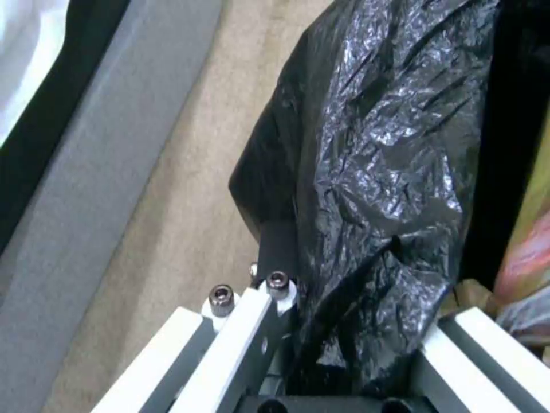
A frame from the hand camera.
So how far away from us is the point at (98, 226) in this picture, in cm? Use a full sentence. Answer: The point at (98, 226) is at a depth of 44.0 cm.
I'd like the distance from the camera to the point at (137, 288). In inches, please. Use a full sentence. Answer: Looking through the camera, the point at (137, 288) is about 18.5 in away.
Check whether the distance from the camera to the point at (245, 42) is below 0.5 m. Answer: No
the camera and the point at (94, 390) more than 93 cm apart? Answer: No
